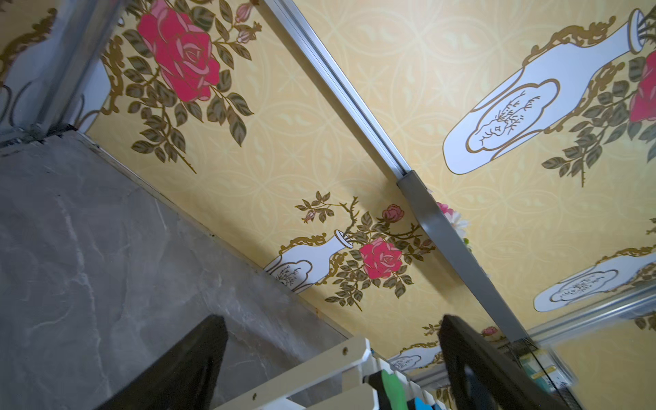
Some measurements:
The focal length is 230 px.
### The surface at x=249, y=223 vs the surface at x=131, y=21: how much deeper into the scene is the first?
7.2 inches.

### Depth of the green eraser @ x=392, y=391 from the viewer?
7.1 inches.

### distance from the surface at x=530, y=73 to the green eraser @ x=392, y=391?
18.6 inches.

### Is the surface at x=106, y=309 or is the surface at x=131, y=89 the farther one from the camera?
The surface at x=131, y=89.

